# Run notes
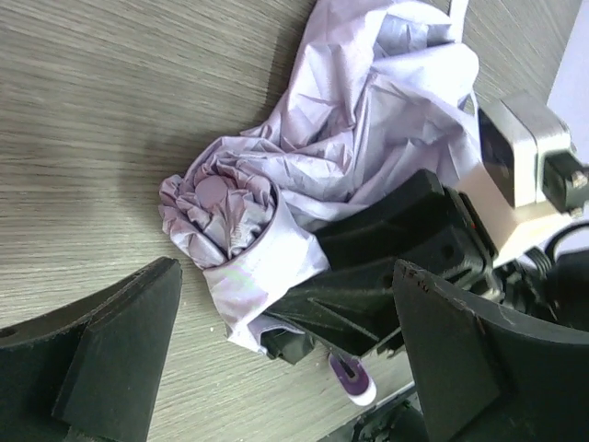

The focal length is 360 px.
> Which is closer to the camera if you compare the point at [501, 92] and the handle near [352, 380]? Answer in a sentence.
Between the point at [501, 92] and the handle near [352, 380], the one more in the foreground is the handle near [352, 380].
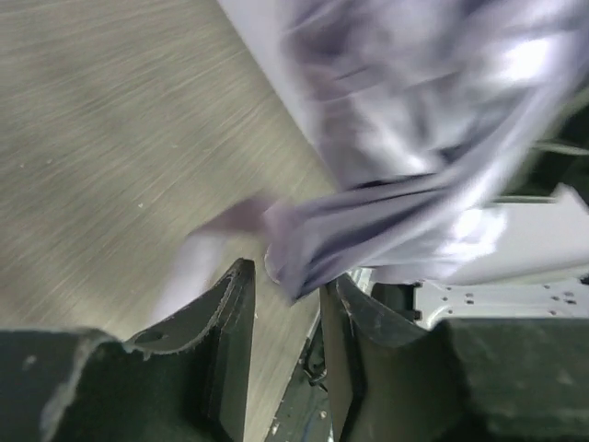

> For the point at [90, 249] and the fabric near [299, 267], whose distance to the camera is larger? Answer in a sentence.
Checking the point at [90, 249] against the fabric near [299, 267], the farther from the camera turns out to be the point at [90, 249].
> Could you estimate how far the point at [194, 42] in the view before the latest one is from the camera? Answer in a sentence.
In camera coordinates, the point at [194, 42] in the view before the latest one has a depth of 18.0 cm.
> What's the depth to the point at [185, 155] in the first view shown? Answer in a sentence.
The point at [185, 155] in the first view shown has a depth from the camera of 19.4 cm.
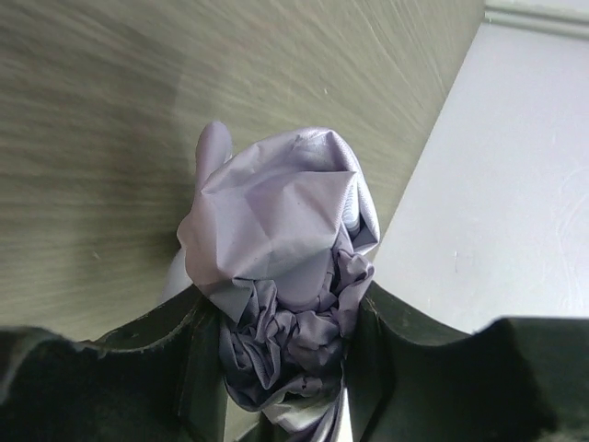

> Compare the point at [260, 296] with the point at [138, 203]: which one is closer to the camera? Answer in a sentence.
Weighing the point at [260, 296] against the point at [138, 203] for camera distance, the nearer is the point at [260, 296].
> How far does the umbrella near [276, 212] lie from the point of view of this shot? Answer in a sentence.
The estimated depth of the umbrella near [276, 212] from the camera is 10.4 cm.
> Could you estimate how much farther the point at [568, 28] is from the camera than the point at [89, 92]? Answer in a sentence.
From the camera, the point at [568, 28] is more distant than the point at [89, 92] by 44.3 cm.
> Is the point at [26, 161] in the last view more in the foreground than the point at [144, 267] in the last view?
yes
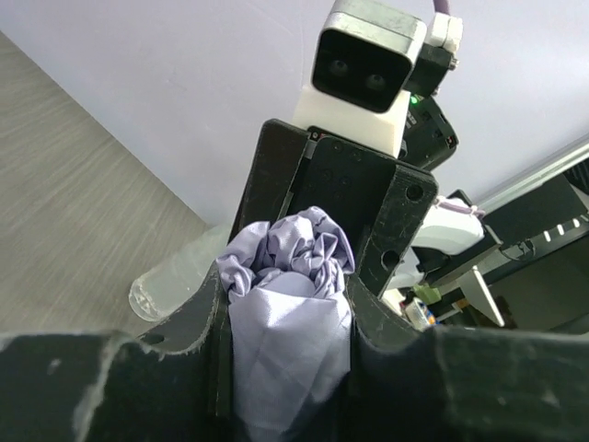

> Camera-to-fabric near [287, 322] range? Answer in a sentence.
Along the camera's viewing axis, the fabric near [287, 322] is 7.9 cm out.
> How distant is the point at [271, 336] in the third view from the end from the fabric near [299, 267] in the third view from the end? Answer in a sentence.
A string stretched from the fabric near [299, 267] in the third view from the end to the point at [271, 336] in the third view from the end would measure 37.5 cm.
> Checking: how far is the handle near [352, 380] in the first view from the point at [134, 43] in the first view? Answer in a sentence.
The distance from the handle near [352, 380] in the first view to the point at [134, 43] in the first view is 31.3 cm.
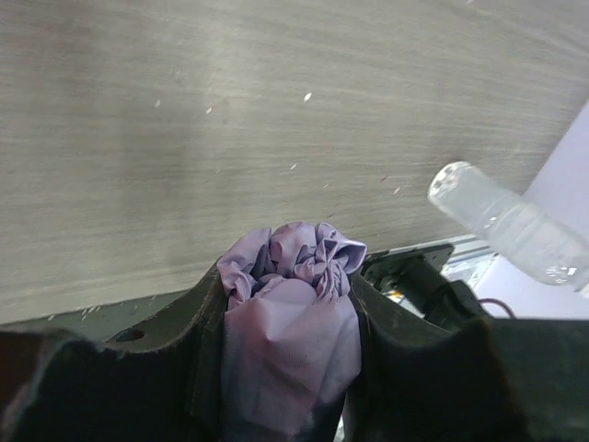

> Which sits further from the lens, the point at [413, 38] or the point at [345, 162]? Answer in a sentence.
Measured from the camera, the farther of the point at [345, 162] and the point at [413, 38] is the point at [345, 162].
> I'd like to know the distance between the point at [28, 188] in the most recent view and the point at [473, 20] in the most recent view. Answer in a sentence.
Taking depth into account, the point at [28, 188] in the most recent view and the point at [473, 20] in the most recent view are 38.3 cm apart.
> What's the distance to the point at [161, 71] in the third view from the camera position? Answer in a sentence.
The z-distance from the camera to the point at [161, 71] in the third view is 16.4 cm.
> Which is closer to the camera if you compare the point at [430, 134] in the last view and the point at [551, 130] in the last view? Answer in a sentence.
Between the point at [430, 134] in the last view and the point at [551, 130] in the last view, the one that comes first in depth is the point at [430, 134] in the last view.
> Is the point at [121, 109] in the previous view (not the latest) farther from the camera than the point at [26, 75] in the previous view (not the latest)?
yes
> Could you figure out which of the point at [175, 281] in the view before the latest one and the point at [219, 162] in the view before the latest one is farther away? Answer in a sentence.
Between the point at [219, 162] in the view before the latest one and the point at [175, 281] in the view before the latest one, the one that lies farther from the camera is the point at [219, 162] in the view before the latest one.
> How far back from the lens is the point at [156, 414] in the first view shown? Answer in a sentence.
The distance between the lens and the point at [156, 414] in the first view shown is 23.2 cm.
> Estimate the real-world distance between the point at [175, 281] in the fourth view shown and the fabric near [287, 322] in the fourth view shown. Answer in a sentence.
The Euclidean distance from the point at [175, 281] in the fourth view shown to the fabric near [287, 322] in the fourth view shown measures 41.3 cm.
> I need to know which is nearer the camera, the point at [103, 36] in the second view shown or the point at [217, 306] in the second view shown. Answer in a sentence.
When the point at [103, 36] in the second view shown and the point at [217, 306] in the second view shown are compared by distance to the camera, the closer is the point at [217, 306] in the second view shown.
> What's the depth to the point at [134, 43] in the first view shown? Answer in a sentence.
The z-distance from the camera to the point at [134, 43] in the first view shown is 16.2 cm.
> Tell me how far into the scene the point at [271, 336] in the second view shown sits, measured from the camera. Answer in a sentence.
The depth at the point at [271, 336] in the second view shown is 47.6 cm.
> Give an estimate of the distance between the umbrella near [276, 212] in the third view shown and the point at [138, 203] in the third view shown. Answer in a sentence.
distance from the umbrella near [276, 212] in the third view shown to the point at [138, 203] in the third view shown is roughly 11.1 cm
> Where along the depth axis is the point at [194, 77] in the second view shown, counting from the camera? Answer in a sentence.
The range from the camera to the point at [194, 77] in the second view shown is 50.1 cm.
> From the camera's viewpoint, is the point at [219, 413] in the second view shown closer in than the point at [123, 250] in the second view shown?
yes
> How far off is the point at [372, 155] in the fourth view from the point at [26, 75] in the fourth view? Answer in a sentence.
The actual distance between the point at [26, 75] in the fourth view and the point at [372, 155] in the fourth view is close to 62.2 cm.
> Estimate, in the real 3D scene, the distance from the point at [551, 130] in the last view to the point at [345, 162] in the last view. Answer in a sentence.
The Euclidean distance from the point at [551, 130] in the last view to the point at [345, 162] in the last view measures 40.3 cm.
